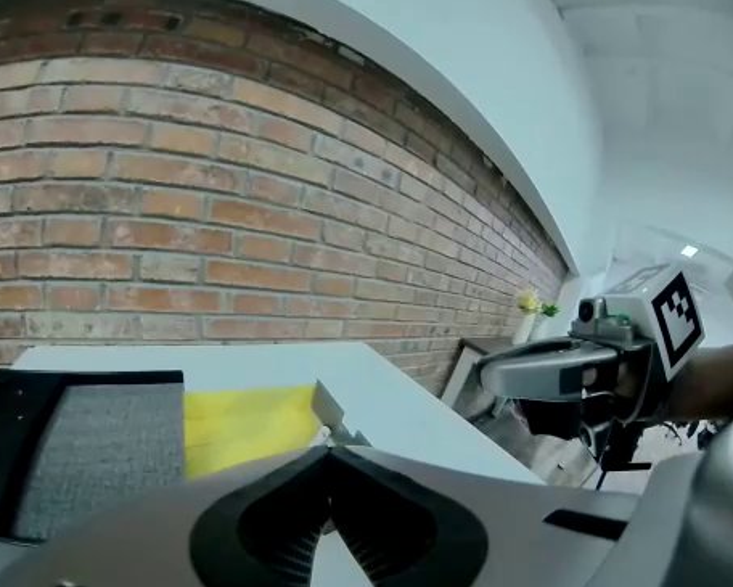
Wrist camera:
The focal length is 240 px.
distance camera to point (245, 137):
38.4 cm
measured depth of point (216, 446):
21.1 cm
point (426, 172)-point (327, 389) closer to camera:
Point (327, 389)
distance from camera to point (388, 233):
65.1 cm
point (531, 443)/point (200, 462) farther from lens:
Point (531, 443)
3D dist point (531, 443) to point (327, 389):
216.2 cm
